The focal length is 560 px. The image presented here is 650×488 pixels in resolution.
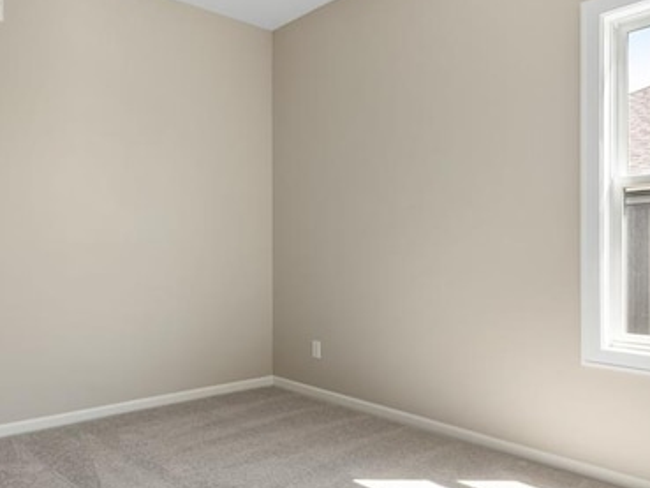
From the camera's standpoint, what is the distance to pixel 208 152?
4227mm

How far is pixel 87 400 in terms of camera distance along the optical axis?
3.51 m

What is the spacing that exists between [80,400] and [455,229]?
2595mm

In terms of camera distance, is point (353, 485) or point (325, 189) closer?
point (353, 485)

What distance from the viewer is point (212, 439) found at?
323 cm

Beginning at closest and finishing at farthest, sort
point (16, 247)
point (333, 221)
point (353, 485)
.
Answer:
point (353, 485)
point (16, 247)
point (333, 221)

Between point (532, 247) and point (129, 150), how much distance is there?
2612 millimetres

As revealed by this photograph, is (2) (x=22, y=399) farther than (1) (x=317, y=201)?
No

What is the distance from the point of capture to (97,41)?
3587 millimetres

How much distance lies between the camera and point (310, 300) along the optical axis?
432 centimetres

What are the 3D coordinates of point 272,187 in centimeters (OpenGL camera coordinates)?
(-45, 47, -465)

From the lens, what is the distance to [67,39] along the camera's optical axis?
3442 millimetres

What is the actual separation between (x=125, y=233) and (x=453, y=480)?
2522mm

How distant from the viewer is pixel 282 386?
4.50 m

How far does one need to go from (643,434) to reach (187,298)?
9.37 feet

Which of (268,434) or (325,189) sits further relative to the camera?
(325,189)

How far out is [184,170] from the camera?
160 inches

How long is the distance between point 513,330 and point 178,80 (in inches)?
111

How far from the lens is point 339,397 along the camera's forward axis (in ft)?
13.4

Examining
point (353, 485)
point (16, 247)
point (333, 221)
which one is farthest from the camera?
point (333, 221)

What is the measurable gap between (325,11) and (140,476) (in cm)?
339

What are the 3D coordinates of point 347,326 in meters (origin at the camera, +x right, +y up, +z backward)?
(0.15, -0.59, -4.04)

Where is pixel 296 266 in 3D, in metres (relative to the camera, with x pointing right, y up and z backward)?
(-0.24, -0.18, -4.43)
